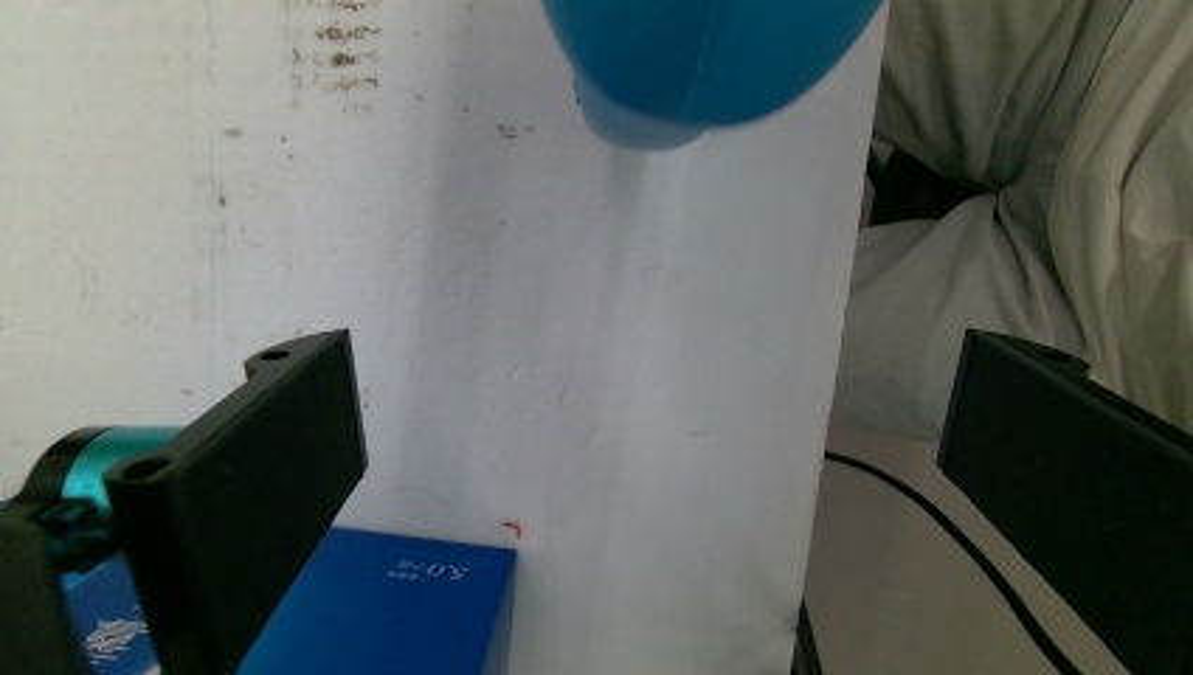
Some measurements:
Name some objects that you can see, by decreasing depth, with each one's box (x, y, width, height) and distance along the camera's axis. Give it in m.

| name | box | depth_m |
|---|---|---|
| beige fabric | [833, 0, 292, 439] | 0.389 |
| beige fabric | [1050, 0, 143, 430] | 0.344 |
| blue box | [68, 529, 447, 146] | 0.247 |

